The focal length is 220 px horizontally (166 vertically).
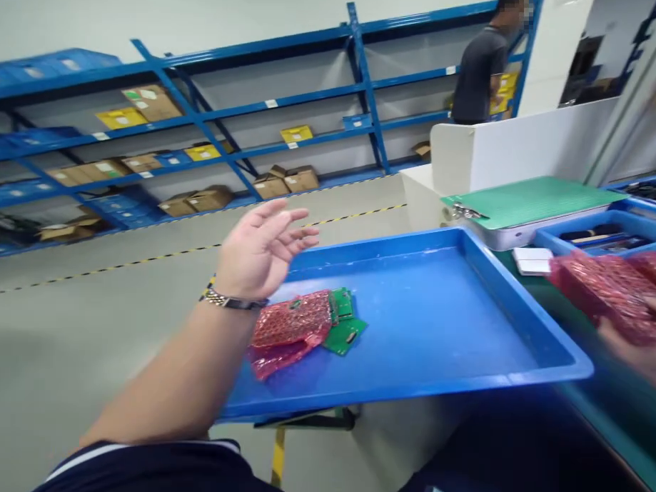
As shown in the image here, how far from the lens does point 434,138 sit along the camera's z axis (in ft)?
1.916

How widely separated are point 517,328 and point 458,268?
0.178 metres

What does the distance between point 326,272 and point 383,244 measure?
0.169 metres

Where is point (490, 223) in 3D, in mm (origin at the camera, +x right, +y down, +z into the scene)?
(317, -61, 381)

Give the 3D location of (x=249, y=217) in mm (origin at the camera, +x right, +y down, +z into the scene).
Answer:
(-79, -40, 260)

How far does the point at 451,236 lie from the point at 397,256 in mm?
141

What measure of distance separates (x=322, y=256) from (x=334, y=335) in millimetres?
242

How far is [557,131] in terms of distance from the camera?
40.6 cm

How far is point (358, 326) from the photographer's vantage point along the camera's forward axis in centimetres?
38.9

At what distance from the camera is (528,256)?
366 millimetres

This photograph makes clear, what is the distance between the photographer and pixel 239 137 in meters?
3.252

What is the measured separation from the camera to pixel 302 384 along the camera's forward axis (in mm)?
339

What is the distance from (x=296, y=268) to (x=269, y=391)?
317 mm

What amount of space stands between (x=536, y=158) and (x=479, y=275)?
1.391 feet

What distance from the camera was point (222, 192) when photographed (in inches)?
136.43

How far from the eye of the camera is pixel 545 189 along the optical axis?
43.8 centimetres

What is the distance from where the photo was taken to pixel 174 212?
3850mm

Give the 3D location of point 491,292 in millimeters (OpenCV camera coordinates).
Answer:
(296, 113, 351)
